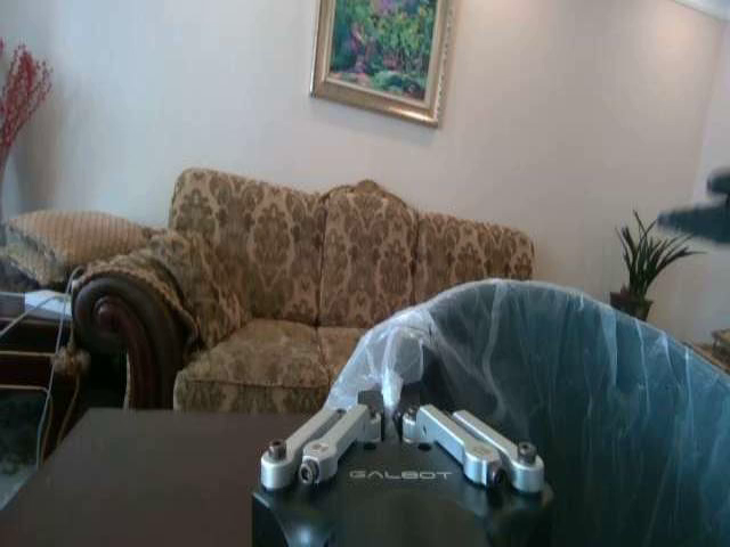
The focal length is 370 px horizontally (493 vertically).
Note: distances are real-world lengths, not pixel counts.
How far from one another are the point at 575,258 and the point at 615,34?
3.934 feet

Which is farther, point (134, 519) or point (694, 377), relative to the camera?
point (134, 519)

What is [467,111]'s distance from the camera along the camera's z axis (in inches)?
93.70

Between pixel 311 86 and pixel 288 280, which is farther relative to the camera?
pixel 311 86

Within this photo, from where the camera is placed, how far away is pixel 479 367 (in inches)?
11.62

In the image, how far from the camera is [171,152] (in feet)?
6.582

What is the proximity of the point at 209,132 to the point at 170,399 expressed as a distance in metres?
1.204

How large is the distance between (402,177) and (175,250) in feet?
4.514

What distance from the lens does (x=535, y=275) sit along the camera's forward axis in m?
2.463

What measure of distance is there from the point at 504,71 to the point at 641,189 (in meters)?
1.330

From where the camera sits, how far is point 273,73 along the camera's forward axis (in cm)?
208.8

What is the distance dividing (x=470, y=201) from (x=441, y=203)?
205mm

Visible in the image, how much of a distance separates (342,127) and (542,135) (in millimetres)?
1378

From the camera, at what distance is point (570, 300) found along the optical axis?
0.997 ft

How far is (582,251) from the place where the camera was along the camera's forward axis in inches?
106.29

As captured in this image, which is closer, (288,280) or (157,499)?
(157,499)

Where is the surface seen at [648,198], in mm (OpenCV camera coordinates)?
(2123, -438, 2805)

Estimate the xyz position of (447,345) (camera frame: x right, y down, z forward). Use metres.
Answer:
(0.060, 0.040, 0.285)

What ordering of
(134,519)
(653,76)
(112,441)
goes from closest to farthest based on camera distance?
(134,519)
(112,441)
(653,76)

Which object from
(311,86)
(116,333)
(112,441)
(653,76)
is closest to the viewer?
(112,441)

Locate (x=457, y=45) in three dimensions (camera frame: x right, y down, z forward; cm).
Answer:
(55.4, -108.6, 232.2)

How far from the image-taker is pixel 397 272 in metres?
2.040

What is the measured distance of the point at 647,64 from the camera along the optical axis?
2.682 meters
